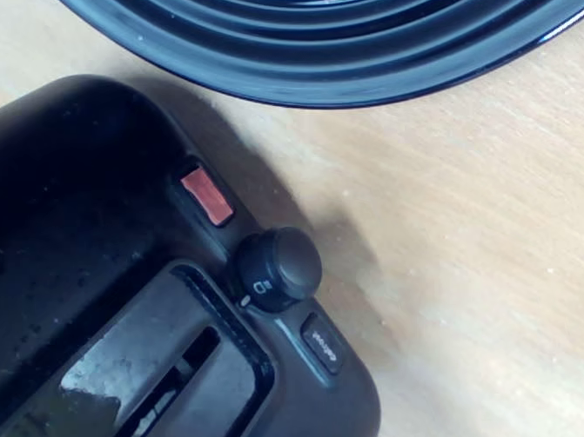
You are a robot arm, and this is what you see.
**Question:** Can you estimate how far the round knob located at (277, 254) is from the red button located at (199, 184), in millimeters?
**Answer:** About 47 millimeters.

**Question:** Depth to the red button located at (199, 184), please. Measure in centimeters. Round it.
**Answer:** About 28 centimeters.

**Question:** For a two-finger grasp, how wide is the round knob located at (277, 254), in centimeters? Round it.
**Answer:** About 4 centimeters.

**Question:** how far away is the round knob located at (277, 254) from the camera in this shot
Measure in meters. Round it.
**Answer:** About 0.27 meters.

